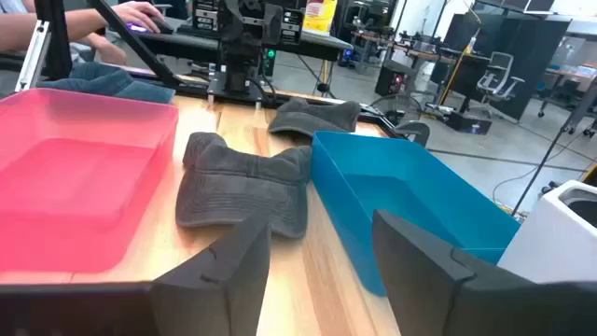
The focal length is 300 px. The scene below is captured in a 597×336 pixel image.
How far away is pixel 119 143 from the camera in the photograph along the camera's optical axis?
43.8 centimetres

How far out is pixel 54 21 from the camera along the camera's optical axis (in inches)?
23.03

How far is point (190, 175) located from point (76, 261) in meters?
0.132

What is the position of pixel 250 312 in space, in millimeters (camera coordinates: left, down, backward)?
(11, 36, -77)

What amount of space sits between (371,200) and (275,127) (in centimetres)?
24.0

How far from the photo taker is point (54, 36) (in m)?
0.595

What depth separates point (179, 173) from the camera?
404 mm

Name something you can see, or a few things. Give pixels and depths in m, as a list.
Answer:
- grey cap [244, 187]: 0.318 m

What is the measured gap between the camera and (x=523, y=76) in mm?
4604

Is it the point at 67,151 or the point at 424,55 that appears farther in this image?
the point at 424,55

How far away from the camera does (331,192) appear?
377 mm

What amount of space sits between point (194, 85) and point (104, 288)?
2.416 feet

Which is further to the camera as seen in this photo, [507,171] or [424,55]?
[424,55]

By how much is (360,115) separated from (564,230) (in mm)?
611

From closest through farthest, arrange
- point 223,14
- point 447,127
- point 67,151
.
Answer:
point 67,151, point 223,14, point 447,127

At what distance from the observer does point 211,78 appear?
2.418ft

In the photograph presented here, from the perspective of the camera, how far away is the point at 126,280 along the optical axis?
0.817 ft

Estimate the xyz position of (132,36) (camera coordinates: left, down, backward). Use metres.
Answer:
(0.341, -0.280, -0.625)
